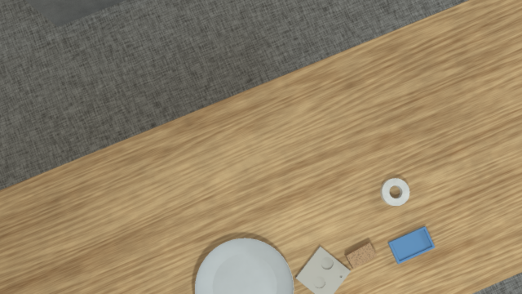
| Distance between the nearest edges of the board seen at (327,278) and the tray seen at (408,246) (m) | 0.11 metres |
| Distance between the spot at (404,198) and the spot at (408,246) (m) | 0.12 metres |
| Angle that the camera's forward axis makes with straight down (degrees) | 6° |
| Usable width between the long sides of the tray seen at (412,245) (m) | 0.05 metres |
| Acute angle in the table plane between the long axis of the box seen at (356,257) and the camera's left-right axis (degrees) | 28° |
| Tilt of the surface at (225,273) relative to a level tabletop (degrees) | 0° |
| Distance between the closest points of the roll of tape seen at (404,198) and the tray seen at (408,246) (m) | 0.07 metres |
